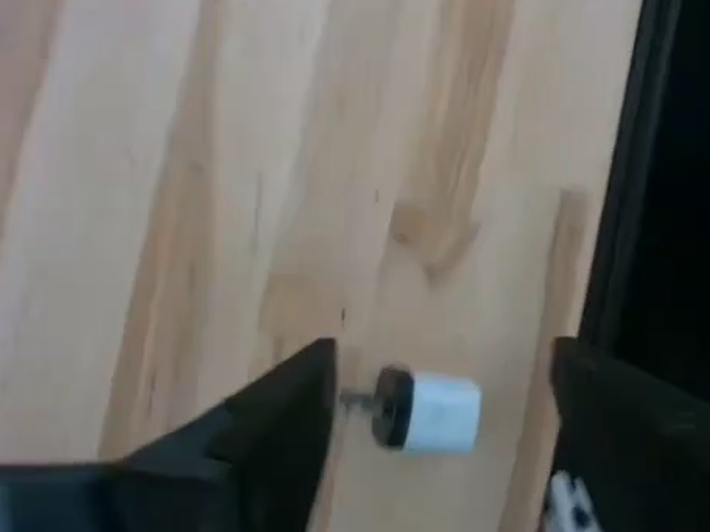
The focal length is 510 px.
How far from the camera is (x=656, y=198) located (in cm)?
23.0

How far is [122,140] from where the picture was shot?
0.619 feet

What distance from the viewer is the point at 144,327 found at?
0.191 metres

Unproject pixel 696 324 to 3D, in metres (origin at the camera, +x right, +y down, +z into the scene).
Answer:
(0.172, 0.029, 0.237)

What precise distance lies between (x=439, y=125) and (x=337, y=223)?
0.061 meters

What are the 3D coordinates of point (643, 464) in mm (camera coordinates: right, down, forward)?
(42, 29, 69)

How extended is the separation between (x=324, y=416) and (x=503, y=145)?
6.41 inches

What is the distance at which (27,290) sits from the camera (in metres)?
0.184

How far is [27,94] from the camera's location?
0.601ft

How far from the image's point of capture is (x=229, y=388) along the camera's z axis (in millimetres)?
197

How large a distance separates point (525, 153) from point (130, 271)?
0.549 feet

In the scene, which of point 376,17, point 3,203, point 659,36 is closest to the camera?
point 3,203

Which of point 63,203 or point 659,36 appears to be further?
point 659,36

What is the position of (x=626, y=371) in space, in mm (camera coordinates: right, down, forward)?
(47, 18, 83)

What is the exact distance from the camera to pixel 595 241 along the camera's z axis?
22.5 cm

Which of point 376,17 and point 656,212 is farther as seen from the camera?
point 656,212

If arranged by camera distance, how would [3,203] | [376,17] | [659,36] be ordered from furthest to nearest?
1. [659,36]
2. [376,17]
3. [3,203]

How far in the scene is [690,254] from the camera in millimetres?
235

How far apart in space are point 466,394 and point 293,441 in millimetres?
127

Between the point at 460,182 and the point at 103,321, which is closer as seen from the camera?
the point at 103,321

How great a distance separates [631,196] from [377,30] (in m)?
0.139

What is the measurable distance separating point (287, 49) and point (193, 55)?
0.113 feet

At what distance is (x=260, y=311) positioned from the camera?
0.199 m
